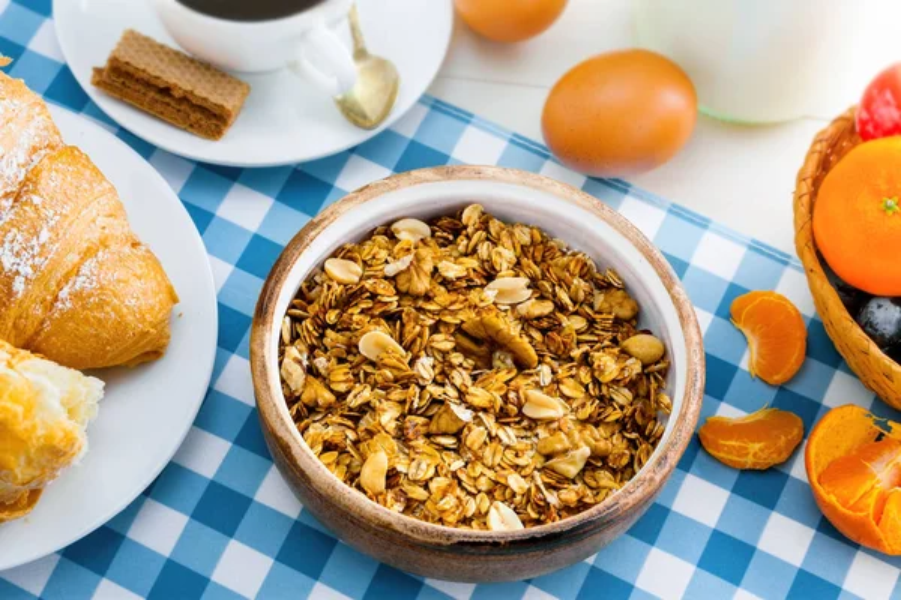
How much is the width of the ceramic bowl of granola seen at (476,374)? Use centimeters. Digits only.
=> 15.2
The mandarin segment seen at (753,438) length? Use centimeters. Digits only.
=> 3.6
How far away does the ceramic bowl of granola seen at (476,374) sit from the point where this was shot? Use centimeters. Digits only.
=> 66.4
Tell me the distance from the camera to the mandarin segment seen at (753,438). Use centimeters. Digits only.
=> 70.0
What is the depth value of the brown egg seen at (619,113)? Use centimeters. Digits only.
=> 71.8
To pick up the brown egg seen at (619,113), how wide is it across? Use centimeters. Digits only.
=> 4.5
Jaw opening for the mandarin segment seen at (753,438)? Use centimeters. Digits only.
=> 2.0
